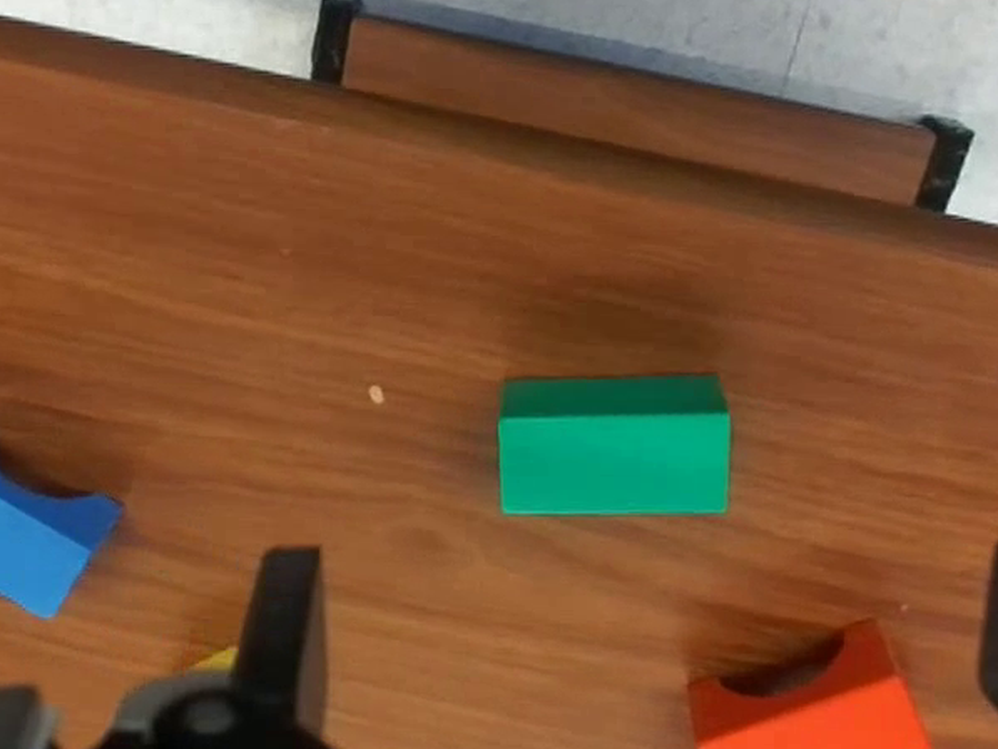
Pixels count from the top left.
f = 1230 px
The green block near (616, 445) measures 0.038 m across.
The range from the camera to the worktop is 0.347 m.
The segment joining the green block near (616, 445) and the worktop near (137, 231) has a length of 0.148 m.
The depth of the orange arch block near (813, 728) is 0.345 m.
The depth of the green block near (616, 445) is 0.321 m.
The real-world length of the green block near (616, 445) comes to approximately 0.060 m.
